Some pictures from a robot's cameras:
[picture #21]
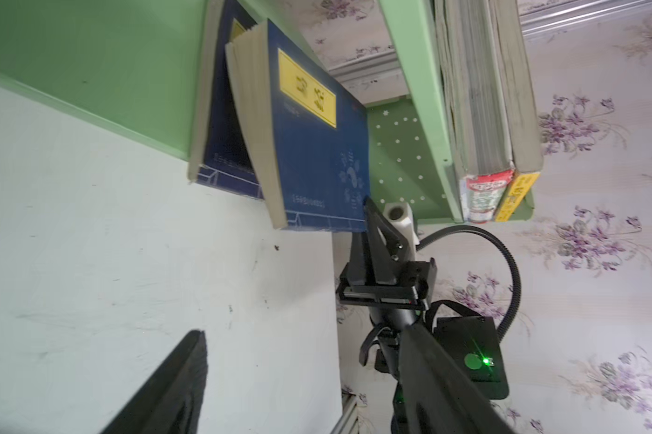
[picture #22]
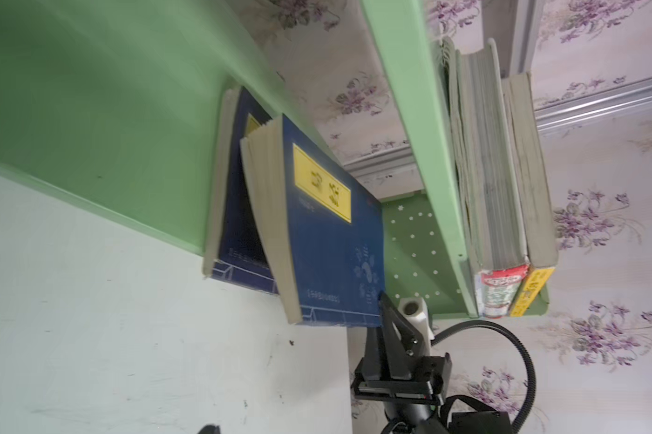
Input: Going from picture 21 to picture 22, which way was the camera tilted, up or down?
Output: up
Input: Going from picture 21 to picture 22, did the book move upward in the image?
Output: no
